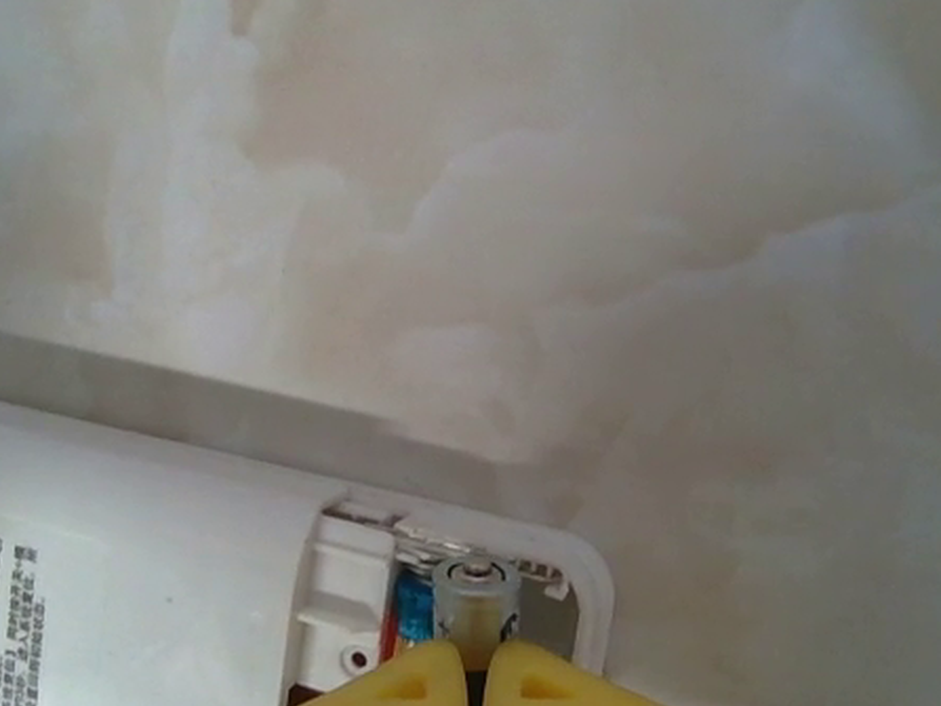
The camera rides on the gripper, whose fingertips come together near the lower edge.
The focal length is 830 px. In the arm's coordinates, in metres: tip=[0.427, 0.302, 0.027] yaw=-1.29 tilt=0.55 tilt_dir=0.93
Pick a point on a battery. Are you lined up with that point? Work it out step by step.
Battery: at (476, 589)
Where the gripper would land: (513, 644)
Gap right in the picture ≈ 0.002 m
Gap up in the picture ≈ 0.013 m
Picture right, in the arm's axes = (cos(yaw), sin(yaw)) = (cos(-1.29), sin(-1.29)) = (0.277, -0.961)
Picture up, in the arm's axes = (-sin(yaw), cos(yaw)) = (0.961, 0.277)
Move = gap right × picture right + gap up × picture up = 0.002 × (0.277, -0.961) + 0.013 × (0.961, 0.277) = (0.013, 0.002) m
New position = tip + move = (0.427, 0.302) + (0.013, 0.002) = (0.440, 0.304) m
Length of the move = √(0.013² + 0.002²) = 0.013 m
Lined up (within 0.02 m)? 0.013 < 0.02, so yes
